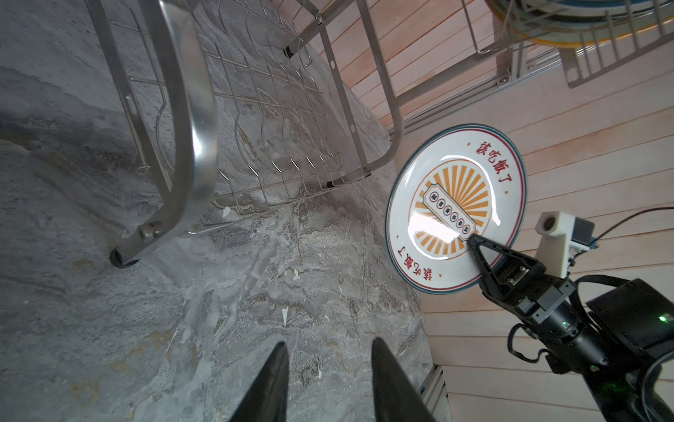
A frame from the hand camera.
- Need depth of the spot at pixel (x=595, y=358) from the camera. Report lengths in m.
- ~0.274 m
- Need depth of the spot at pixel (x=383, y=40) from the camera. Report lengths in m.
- ~0.523 m
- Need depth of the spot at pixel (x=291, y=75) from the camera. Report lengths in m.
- ~0.402 m
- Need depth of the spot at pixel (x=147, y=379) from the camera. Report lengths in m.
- ~0.168 m
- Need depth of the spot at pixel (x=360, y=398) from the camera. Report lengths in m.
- ~0.356 m
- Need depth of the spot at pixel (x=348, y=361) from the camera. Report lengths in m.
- ~0.351 m
